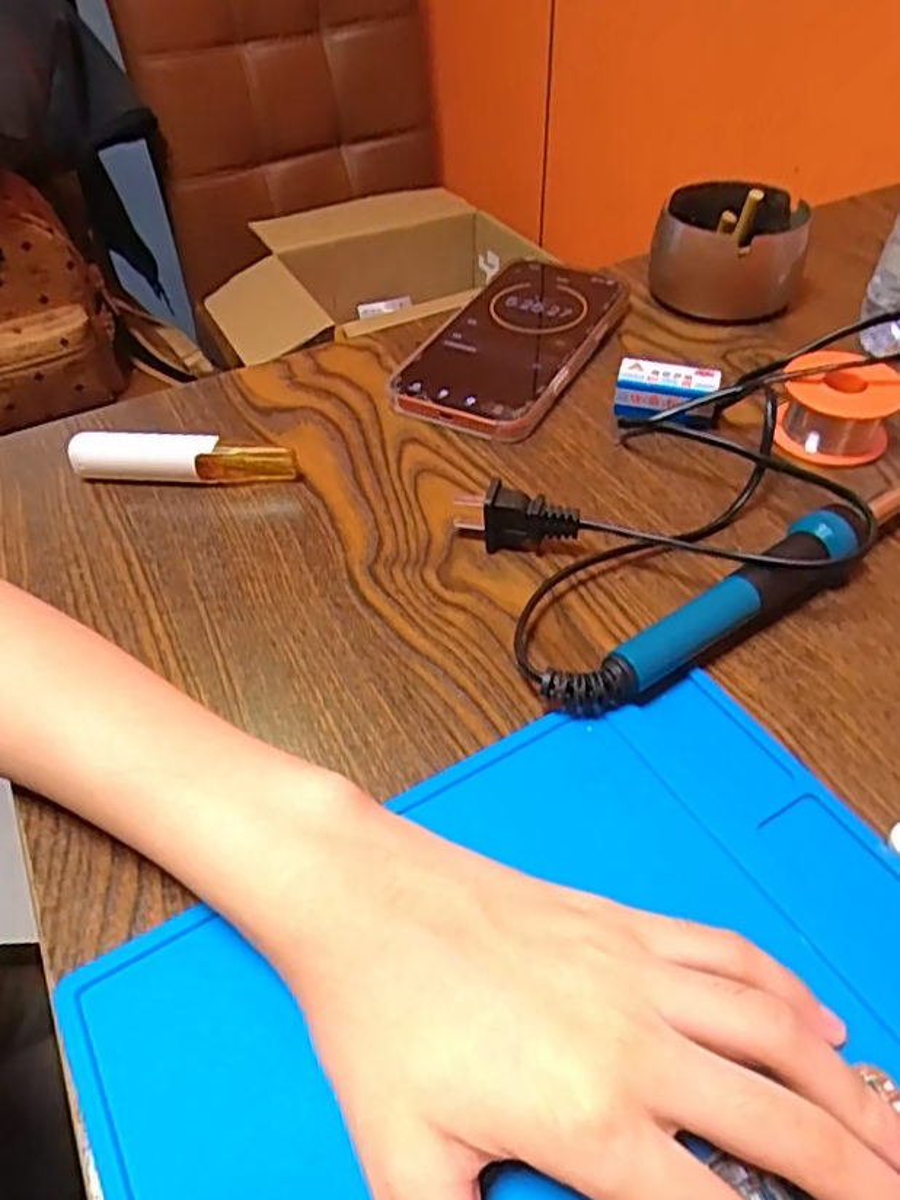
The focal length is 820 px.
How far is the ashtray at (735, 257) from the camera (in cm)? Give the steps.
Edges: (649, 252), (806, 252)
Actual size ≈ 9.3 cm
Apparent size = 806 - 649 = 157 px
Distance = focal length · actual size / apparent size = 820 · 9.3 / 157 = 48.6 cm
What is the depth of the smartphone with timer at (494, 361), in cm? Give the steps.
Edges: (392, 399), (628, 290)
Actual size ≈ 14.4 cm
Apparent size = √((628 - 392)² + (399 - 290)²) = 260 px
Distance = focal length · actual size / apparent size = 820 · 14.4 / 260 = 45.4 cm
